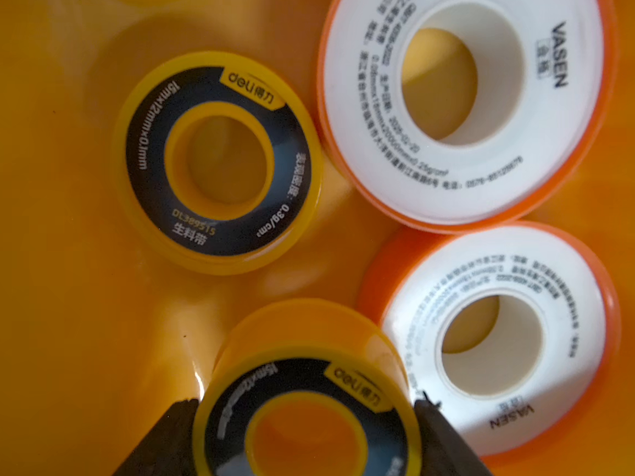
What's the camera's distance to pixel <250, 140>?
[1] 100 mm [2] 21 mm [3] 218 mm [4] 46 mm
1
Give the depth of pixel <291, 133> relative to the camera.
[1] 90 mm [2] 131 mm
1
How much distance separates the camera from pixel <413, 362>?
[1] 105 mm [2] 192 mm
1
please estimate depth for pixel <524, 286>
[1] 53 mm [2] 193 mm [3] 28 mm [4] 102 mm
4
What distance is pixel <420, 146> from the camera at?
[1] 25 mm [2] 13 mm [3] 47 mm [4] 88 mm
4
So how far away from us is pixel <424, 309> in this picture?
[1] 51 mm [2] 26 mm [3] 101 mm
3
